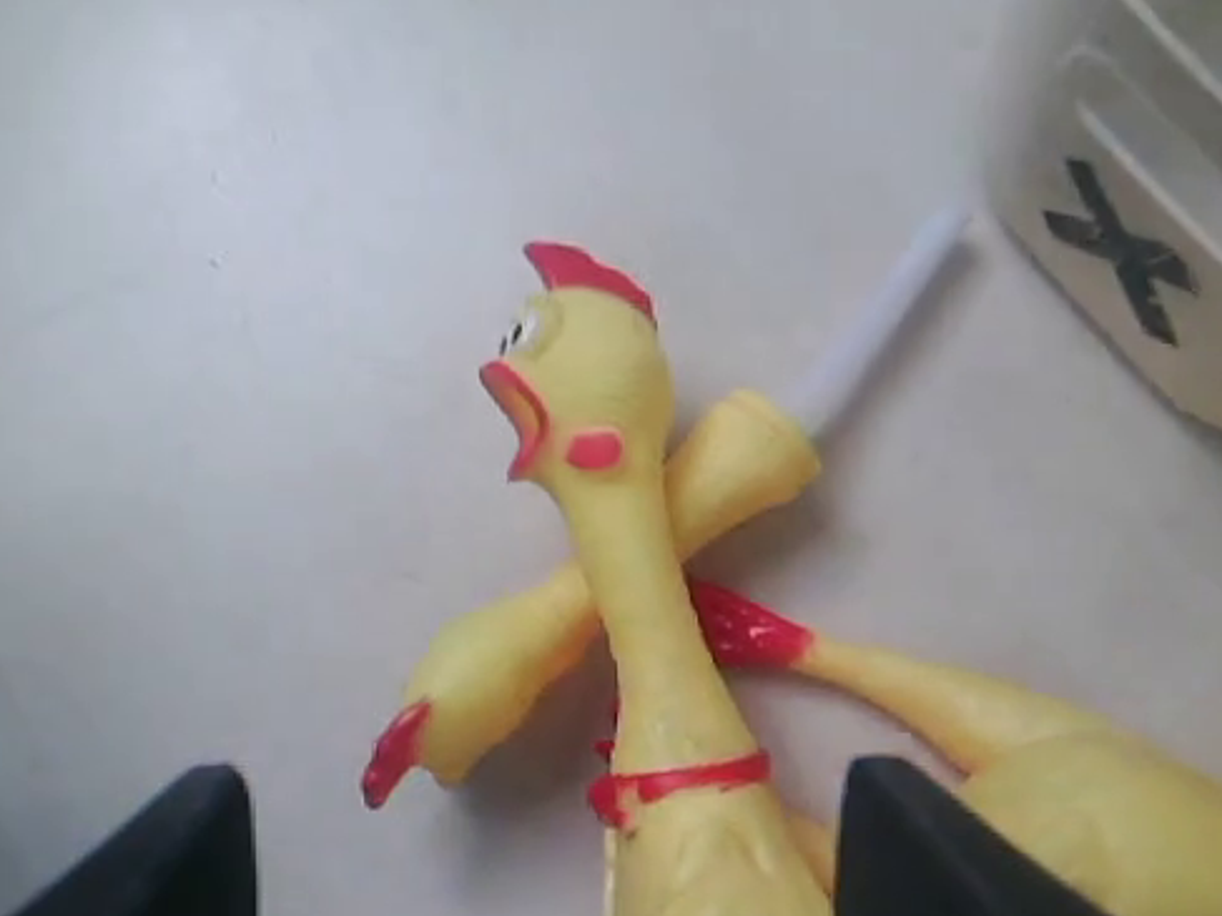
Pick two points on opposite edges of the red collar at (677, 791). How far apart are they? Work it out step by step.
Physical span ~ 4.9 cm
Edges: (591, 805), (770, 778)
Span in the image = sqrt((770 - 591)**2 + (805 - 778)**2) = 181 px
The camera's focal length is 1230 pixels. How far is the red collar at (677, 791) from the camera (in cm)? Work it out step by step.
Distance = focal length * physical span / span in the image = 1230 * 4.9 / 181 = 33.3 cm
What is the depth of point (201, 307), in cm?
44.2
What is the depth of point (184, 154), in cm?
45.6
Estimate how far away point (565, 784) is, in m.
0.390
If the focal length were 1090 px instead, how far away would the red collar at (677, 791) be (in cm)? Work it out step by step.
Distance = focal length * physical span / span in the image = 1090 * 4.9 / 181 = 29.5 cm
